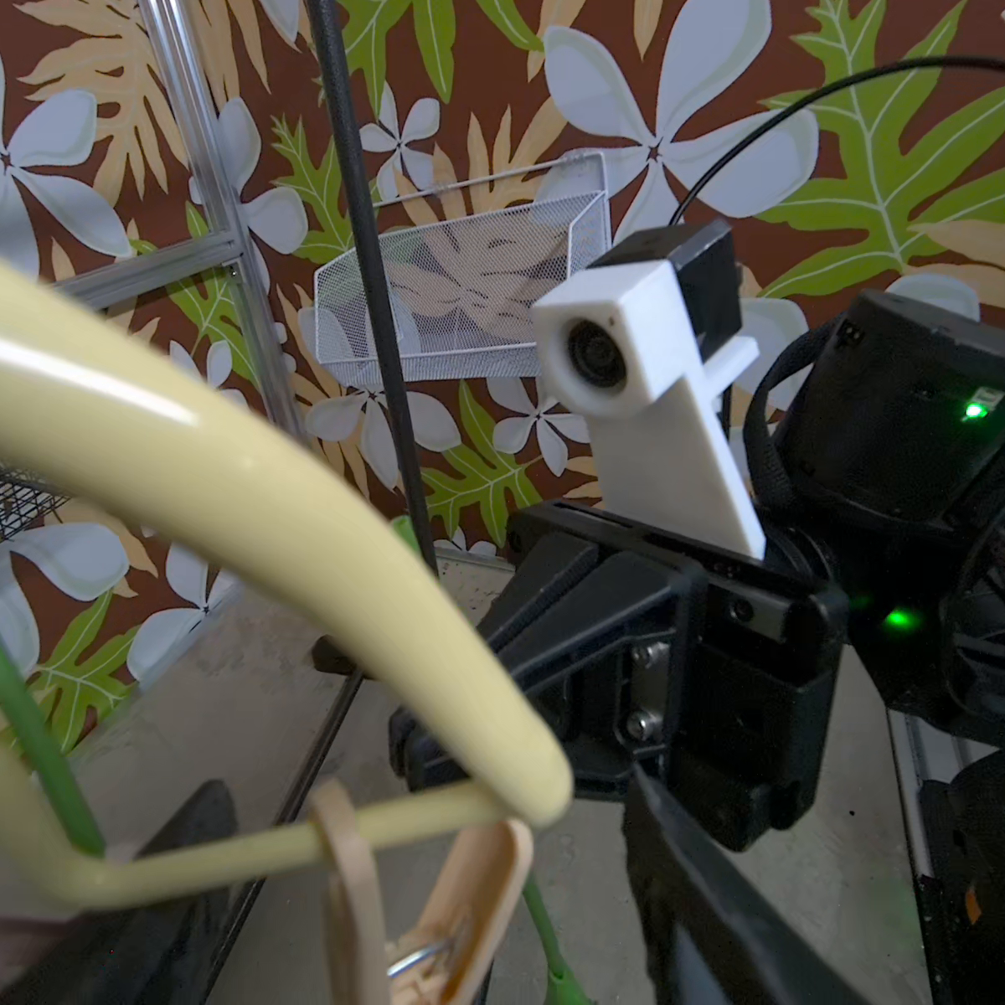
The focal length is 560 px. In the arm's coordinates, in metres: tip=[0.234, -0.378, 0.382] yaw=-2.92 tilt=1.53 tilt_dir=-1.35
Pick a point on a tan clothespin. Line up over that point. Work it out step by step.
Tan clothespin: at (432, 968)
Spot straight below the gripper: (443, 847)
Error right in the picture ≈ -0.004 m
Error up in the picture ≈ -0.010 m
Picture right, in the arm's axes = (cos(yaw), sin(yaw)) = (cos(-2.92), sin(-2.92)) = (-0.976, -0.220)
Picture up, in the arm's axes = (-sin(yaw), cos(yaw)) = (0.220, -0.976)
Move = error right × picture right + error up × picture up = -0.004 × (-0.976, -0.220) + (-0.010) × (0.220, -0.976) = (0.002, 0.011) m
Goal = tip + move = (0.234, -0.378) + (0.002, 0.011) = (0.236, -0.367) m
Length of the move = √(0.002² + 0.011²) = 0.011 m
Lined up before the move (within 0.02 m)? 0.011 < 0.02, so yes
